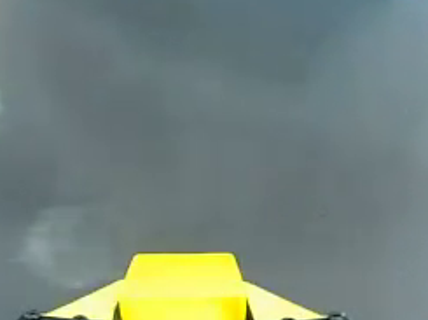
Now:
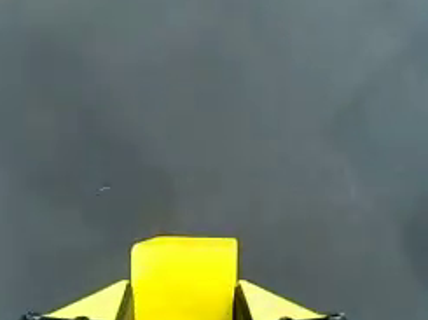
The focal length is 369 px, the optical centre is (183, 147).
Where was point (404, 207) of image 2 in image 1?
out of view
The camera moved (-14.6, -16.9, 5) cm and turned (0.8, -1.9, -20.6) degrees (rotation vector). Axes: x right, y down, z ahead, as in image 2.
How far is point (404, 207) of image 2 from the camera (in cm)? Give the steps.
In image 1: out of view, so can't triangulate
Depth: about 14.7 cm
